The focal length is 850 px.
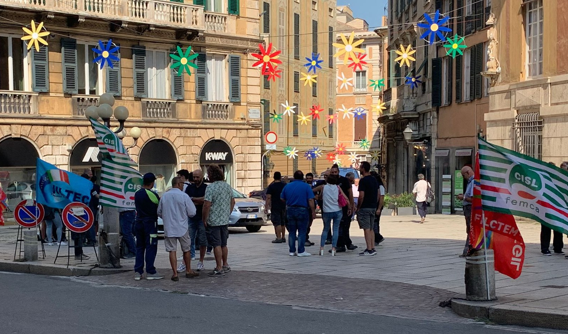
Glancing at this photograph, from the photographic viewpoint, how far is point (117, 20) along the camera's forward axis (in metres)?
31.9

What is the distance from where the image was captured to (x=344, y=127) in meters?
75.8

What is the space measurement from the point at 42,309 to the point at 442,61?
87.2 ft

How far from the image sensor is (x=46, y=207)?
1987cm

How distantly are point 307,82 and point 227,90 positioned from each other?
418 cm

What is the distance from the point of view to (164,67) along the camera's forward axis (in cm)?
3450

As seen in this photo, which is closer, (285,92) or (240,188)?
(240,188)

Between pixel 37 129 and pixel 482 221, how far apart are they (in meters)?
22.9

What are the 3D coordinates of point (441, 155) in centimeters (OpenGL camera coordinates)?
(647, 49, -3476)

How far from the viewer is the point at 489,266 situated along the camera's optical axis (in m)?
10.2

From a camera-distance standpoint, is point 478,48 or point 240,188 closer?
point 478,48

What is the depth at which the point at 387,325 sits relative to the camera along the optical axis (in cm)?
935

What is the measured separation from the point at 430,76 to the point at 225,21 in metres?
9.15

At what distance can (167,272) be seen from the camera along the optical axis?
14.9m

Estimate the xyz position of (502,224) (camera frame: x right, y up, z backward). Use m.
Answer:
(2.68, -0.71, -10.33)

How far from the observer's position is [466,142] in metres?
32.3

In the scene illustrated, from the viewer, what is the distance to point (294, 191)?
54.4 feet

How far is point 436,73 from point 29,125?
53.4 feet

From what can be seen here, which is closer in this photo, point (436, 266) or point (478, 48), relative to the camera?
point (436, 266)

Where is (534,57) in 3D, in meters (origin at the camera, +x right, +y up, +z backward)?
(7.32, 3.20, -24.66)

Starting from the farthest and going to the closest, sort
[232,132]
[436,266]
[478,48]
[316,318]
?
[232,132] → [478,48] → [436,266] → [316,318]

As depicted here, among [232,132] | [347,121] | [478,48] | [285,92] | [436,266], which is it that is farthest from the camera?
[347,121]

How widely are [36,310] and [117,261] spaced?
4.73 m
